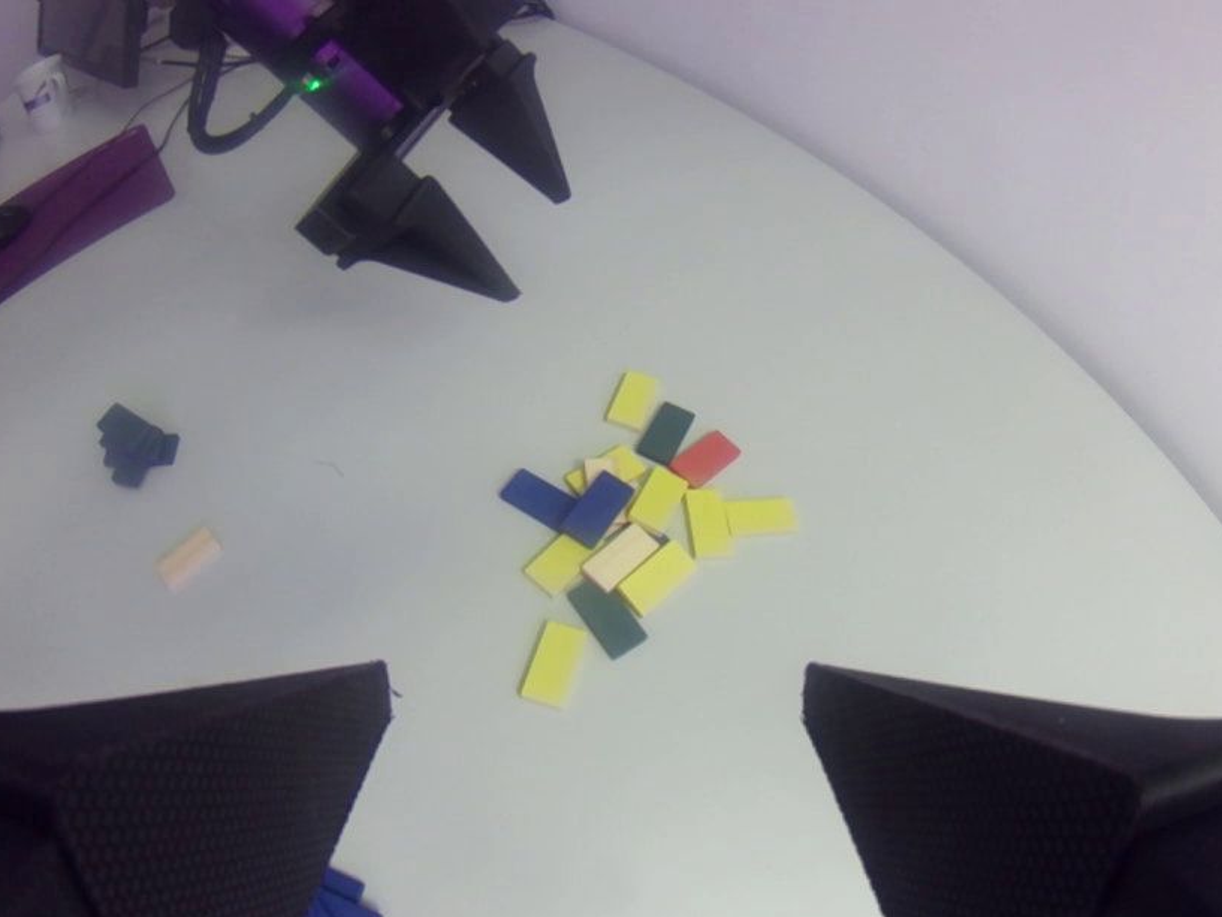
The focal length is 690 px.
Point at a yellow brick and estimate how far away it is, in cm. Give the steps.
Position in the image: (561, 641)
Edge pixels: (540, 702), (566, 625)
Apparent span = √((566 − 540)² + (702 − 625)²) = 81 px
Actual span ≈ 4.0 cm
Depth = focal length × actual span ÷ apparent span = 690 × 4.0 ÷ 81 = 34.1 cm
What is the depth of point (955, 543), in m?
0.391
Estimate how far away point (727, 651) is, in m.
0.343
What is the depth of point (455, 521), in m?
0.367
